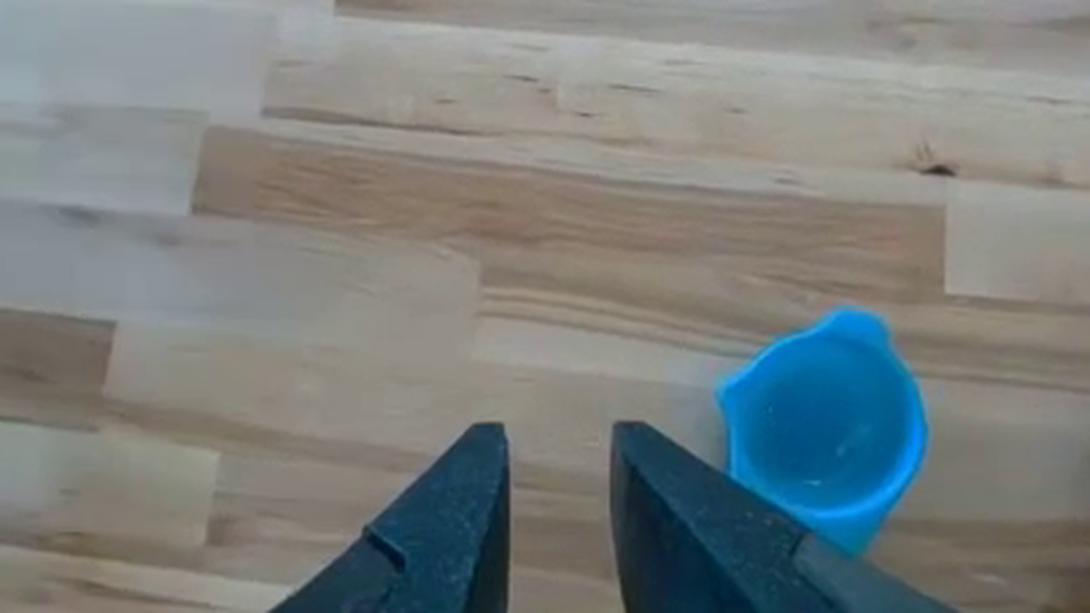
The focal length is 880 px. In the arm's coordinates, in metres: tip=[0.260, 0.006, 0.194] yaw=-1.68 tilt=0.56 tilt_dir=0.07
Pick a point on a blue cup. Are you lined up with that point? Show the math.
Blue cup: pixel (826, 428)
Where the gripper would land: (578, 471)
Gap right in the image ≈ 0.084 m
Gap up in the image ≈ 0.014 m
Image right, in the arm's axes = (cos(yaw), sin(yaw)) = (cos(-1.68), sin(-1.68)) = (-0.109, -0.994)
Image up, in the arm's axes = (-sin(yaw), cos(yaw)) = (0.994, -0.109)
Move = gap right × image right + gap up × image up = 0.084 × (-0.109, -0.994) + 0.014 × (0.994, -0.109) = (0.005, -0.085) m
New position = tip + move = (0.260, 0.006) + (0.005, -0.085) = (0.265, -0.079) m
Distance to move = √(0.005² + (-0.085)²) = 0.085 m
Lined up (within 0.02 m)? 0.085 ≥ 0.02, so no
